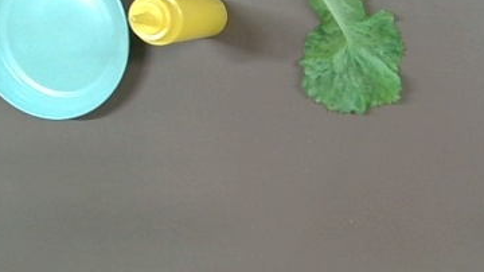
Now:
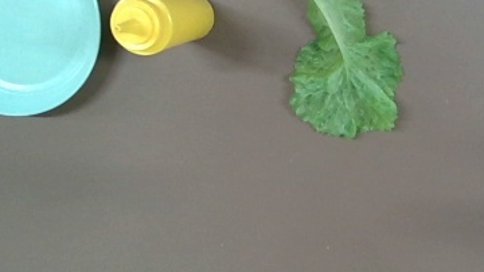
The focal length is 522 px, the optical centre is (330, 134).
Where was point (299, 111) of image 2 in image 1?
[311, 92]
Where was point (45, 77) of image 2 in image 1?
[86, 83]
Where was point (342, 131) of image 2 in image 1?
[352, 107]
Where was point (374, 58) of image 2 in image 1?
[375, 36]
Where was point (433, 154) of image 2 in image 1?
[442, 122]
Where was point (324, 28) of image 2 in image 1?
[326, 13]
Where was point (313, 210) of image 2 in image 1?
[334, 186]
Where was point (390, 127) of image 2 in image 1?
[396, 99]
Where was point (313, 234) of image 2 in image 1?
[336, 210]
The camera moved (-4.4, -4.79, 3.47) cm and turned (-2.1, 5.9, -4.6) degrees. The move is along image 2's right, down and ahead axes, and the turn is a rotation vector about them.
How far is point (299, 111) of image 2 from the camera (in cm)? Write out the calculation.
Same point in image 1: (311, 92)
Lens distortion: small
Without the rotation = (311, 92) rotated by (2.1, -5.9, 4.6) degrees = (261, 69)
Shift in y = 69 - 111 = -42 px
Pixels from centre = 69 - 134 = -65 px
Depth = (focal length · move down - pixels from centre · move ahead) / shift = (522 · (-4.79) - (-65) · 3.47) / (-42) = (-2500.38 - (-225.55)) / (-42) = -2274.83 / (-42) = 54.2 cm
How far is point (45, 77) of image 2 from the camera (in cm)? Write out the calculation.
Same point in image 1: (86, 83)
Lens distortion: small
Without the rotation = (86, 83) rotated by (2.1, -5.9, 4.6) degrees = (22, 37)
Shift in y = 37 - 77 = -40 px
Pixels from centre = 37 - 134 = -97 px
Depth = (focal length · move down - pixels from centre · move ahead) / shift = (522 · (-4.79) - (-97) · 3.47) / (-40) = (-2500.38 - (-336.59)) / (-40) = -2163.79 / (-40) = 54.1 cm
